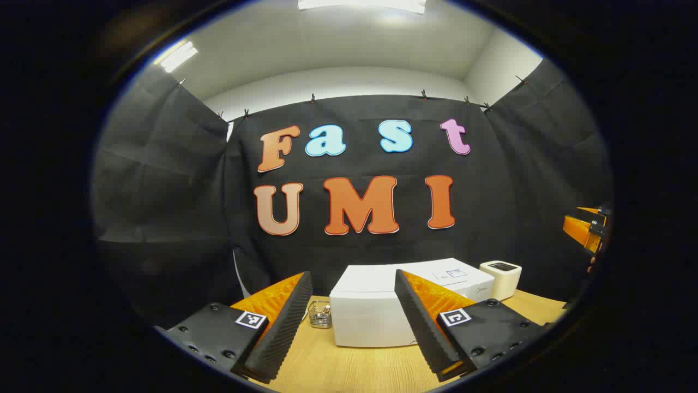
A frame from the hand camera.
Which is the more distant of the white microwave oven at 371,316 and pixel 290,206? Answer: pixel 290,206
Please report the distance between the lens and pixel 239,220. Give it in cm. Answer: ~92.3 cm
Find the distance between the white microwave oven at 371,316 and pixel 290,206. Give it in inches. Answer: ~28.8 in
